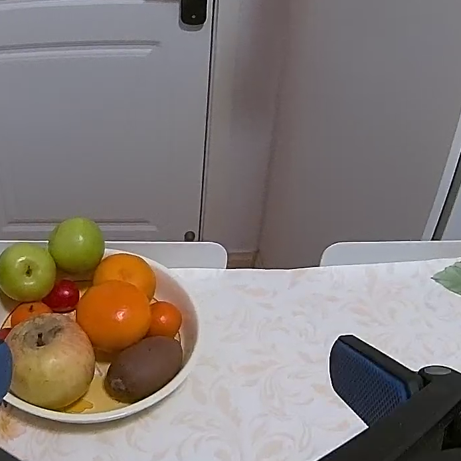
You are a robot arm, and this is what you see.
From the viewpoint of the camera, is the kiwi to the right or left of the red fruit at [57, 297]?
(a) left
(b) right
(b) right
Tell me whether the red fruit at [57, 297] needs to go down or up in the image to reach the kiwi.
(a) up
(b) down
(b) down
